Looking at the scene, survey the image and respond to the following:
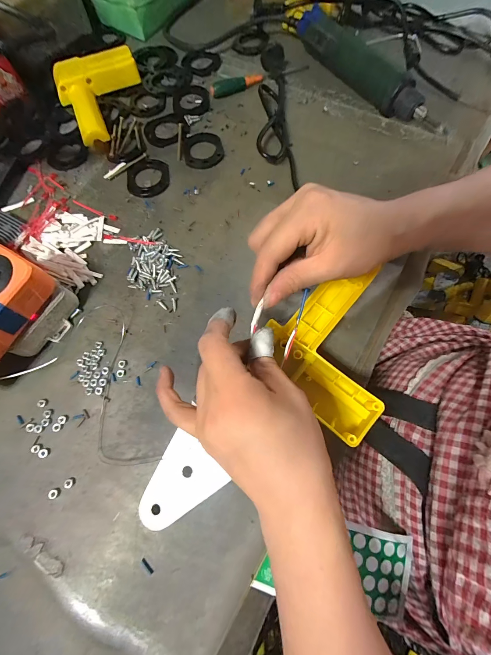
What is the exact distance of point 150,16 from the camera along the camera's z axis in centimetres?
42.2

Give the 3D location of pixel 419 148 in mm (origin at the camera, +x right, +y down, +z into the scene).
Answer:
(216, -222, 345)

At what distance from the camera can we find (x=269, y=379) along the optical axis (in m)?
0.180

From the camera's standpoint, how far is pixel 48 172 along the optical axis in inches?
14.00

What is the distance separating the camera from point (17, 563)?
21.7 cm

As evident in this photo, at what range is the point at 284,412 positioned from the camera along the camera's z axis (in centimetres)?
15.4

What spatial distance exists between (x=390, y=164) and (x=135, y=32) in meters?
0.452

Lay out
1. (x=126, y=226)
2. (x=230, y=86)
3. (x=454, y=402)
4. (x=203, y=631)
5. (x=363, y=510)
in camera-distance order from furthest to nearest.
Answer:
1. (x=230, y=86)
2. (x=126, y=226)
3. (x=363, y=510)
4. (x=454, y=402)
5. (x=203, y=631)

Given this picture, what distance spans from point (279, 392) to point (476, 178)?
232 millimetres

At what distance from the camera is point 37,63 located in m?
0.400

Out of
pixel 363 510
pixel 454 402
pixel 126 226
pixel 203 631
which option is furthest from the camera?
pixel 126 226

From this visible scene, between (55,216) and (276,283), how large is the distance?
0.299 m

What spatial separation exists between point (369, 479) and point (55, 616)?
0.900ft

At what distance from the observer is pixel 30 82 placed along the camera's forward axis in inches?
15.65

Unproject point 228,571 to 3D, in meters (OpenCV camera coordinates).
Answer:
(-0.013, 0.186, 0.212)

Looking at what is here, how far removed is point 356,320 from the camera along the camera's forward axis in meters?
0.272

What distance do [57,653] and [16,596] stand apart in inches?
2.01

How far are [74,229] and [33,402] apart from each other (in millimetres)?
194

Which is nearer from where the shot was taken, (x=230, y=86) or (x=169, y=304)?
(x=169, y=304)

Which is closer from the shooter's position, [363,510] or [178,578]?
[178,578]

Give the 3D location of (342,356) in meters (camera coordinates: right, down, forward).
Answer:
(0.092, 0.028, 0.263)

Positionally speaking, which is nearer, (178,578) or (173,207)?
(178,578)

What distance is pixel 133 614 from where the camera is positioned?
20.3 centimetres
